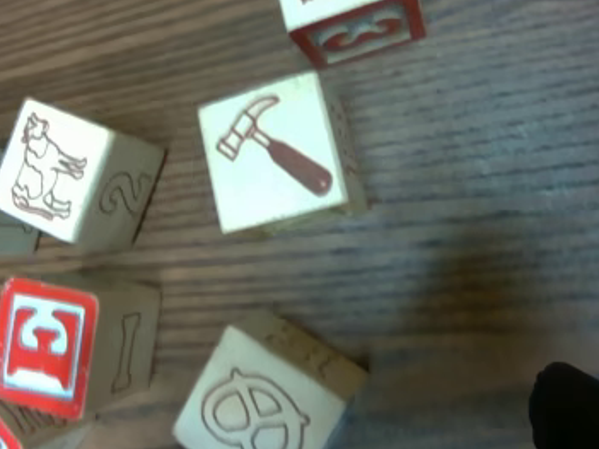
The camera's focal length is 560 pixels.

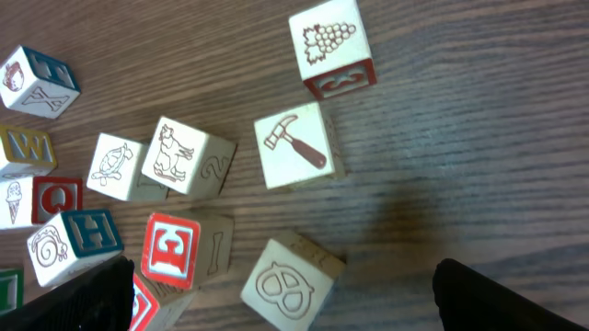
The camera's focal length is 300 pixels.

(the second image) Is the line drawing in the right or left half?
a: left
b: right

a: left

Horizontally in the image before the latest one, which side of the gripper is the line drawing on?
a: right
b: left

b: left

